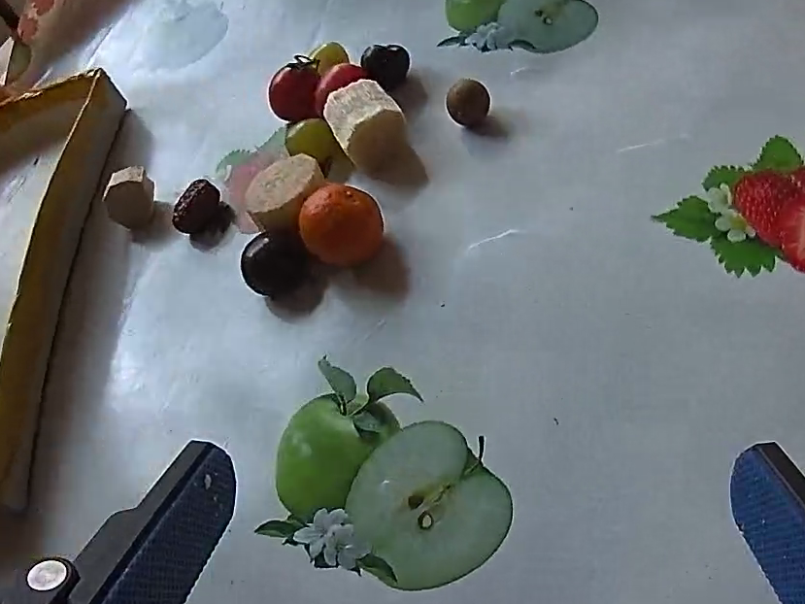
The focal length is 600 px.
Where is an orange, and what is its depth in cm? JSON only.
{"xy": [337, 221], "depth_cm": 23.9}
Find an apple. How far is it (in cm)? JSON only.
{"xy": [423, 502], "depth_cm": 19.4}
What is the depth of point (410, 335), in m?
0.233
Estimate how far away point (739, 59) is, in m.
0.280
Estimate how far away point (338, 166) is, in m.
0.295
